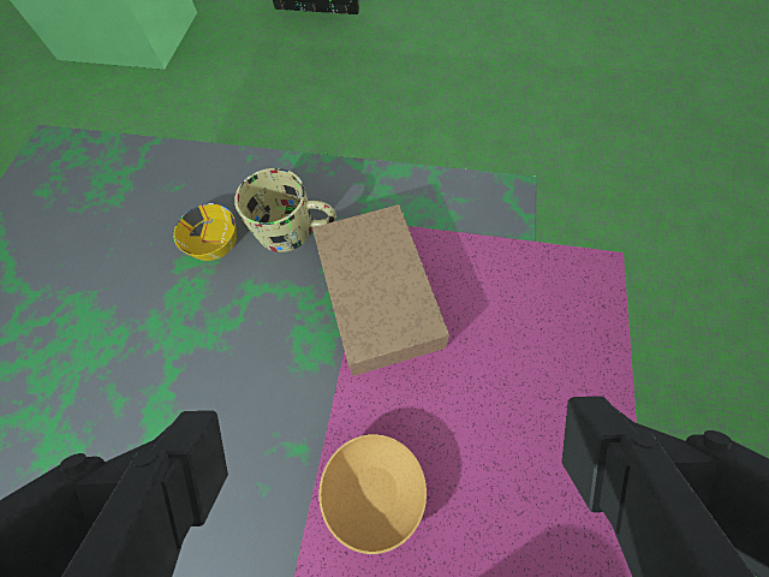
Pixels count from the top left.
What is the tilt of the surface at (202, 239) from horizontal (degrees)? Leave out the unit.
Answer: 0
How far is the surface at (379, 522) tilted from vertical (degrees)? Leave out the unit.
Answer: 61
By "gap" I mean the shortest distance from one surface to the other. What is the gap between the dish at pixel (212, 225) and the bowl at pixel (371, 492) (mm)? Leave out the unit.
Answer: 285
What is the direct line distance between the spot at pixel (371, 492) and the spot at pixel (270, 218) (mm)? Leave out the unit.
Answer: 360
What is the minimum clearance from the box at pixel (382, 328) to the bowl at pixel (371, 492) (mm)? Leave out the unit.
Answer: 69
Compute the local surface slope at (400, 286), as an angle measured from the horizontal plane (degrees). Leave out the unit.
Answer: 0
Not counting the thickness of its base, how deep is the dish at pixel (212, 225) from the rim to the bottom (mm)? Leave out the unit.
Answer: 23
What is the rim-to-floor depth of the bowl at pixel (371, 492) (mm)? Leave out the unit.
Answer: 32
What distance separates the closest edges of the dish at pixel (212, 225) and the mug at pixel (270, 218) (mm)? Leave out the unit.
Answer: 18
